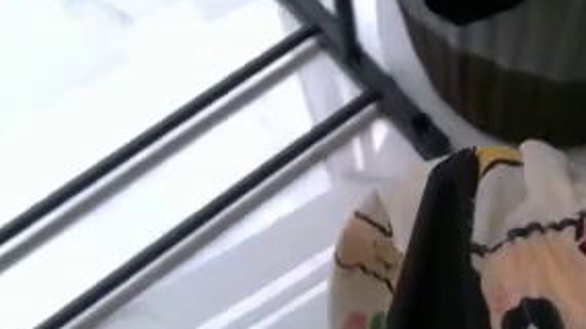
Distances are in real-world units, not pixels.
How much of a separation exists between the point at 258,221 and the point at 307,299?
0.405ft

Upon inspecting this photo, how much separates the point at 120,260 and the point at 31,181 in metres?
0.17

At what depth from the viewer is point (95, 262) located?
0.89m

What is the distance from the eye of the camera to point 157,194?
92.1 cm

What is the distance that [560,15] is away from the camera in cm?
63.5

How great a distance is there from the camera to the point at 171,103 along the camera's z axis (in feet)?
3.21

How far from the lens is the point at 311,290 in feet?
2.73

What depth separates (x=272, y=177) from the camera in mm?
905

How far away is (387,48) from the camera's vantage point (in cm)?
96.8

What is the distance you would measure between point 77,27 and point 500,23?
0.65m

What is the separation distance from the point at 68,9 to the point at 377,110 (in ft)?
1.61

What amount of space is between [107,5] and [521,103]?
63.3 centimetres

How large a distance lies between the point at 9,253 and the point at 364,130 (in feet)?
1.57

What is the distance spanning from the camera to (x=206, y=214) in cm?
87.3

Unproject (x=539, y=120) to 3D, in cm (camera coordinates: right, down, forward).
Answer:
(30.9, -5.6, 80.3)

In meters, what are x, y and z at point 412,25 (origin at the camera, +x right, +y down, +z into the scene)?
(0.150, -0.172, 0.830)

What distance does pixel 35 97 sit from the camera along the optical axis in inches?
39.94

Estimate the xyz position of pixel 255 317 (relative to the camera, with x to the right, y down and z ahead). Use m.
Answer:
(-0.042, 0.188, 0.829)
